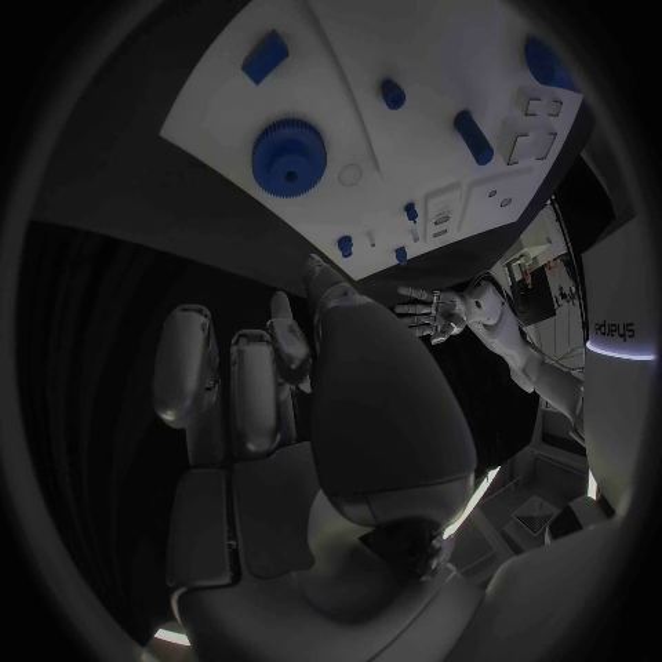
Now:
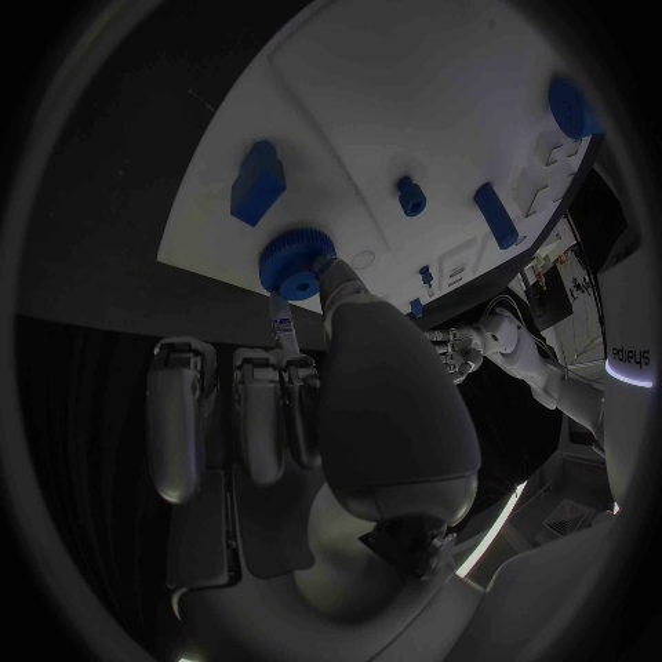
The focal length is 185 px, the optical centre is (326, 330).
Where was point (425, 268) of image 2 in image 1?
[410, 205]
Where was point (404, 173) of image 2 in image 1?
[388, 74]
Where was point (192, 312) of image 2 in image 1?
[178, 211]
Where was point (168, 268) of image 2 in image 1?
[170, 147]
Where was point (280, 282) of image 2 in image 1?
[271, 163]
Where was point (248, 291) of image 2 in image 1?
[240, 190]
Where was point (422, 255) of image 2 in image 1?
[408, 187]
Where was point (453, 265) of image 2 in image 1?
[437, 208]
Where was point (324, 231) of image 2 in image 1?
[315, 128]
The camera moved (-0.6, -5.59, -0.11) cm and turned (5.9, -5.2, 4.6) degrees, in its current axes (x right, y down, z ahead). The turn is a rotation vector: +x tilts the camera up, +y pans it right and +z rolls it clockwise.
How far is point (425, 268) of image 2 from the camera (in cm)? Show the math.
Match in image 1: (410, 205)
Lens distortion: too large to triangulate
Estimated depth ~ 20.6 cm
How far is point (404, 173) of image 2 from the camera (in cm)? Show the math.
Match in image 1: (388, 74)
Lens distortion: too large to triangulate
Estimated depth ~ 7.9 cm
